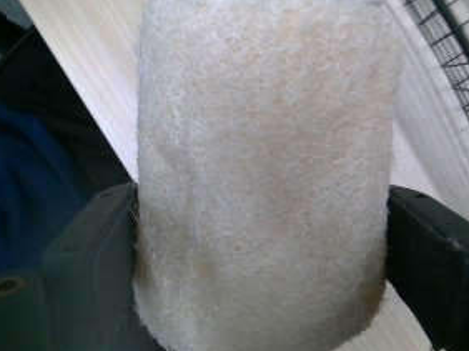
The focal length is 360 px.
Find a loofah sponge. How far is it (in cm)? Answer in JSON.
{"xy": [265, 175], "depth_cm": 6.8}
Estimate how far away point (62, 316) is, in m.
0.068
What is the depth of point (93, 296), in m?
0.067
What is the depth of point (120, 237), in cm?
8.0
